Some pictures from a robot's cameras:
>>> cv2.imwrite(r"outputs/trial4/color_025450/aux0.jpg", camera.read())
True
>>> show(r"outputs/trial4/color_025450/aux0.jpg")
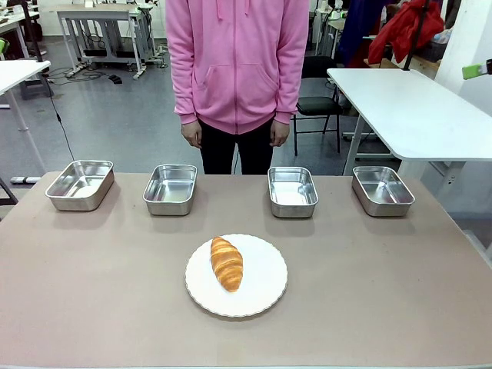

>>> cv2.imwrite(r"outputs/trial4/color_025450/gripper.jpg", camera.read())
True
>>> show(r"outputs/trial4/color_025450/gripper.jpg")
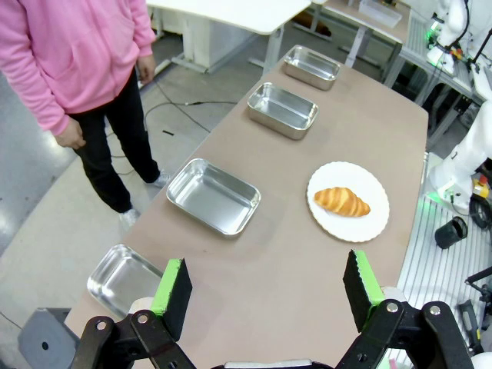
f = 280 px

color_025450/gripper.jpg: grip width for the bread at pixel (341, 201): 6.6 centimeters
